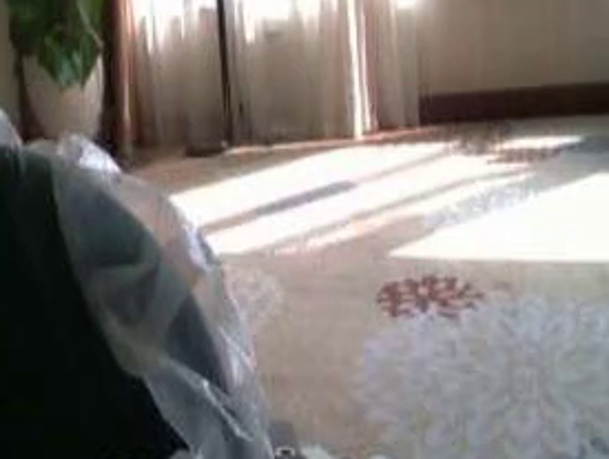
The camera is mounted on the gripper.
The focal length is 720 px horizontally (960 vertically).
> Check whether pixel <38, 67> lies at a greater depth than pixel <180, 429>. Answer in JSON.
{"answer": true}
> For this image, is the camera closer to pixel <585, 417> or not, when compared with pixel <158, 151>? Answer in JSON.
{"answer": true}
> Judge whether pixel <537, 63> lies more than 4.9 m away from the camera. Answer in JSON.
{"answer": false}
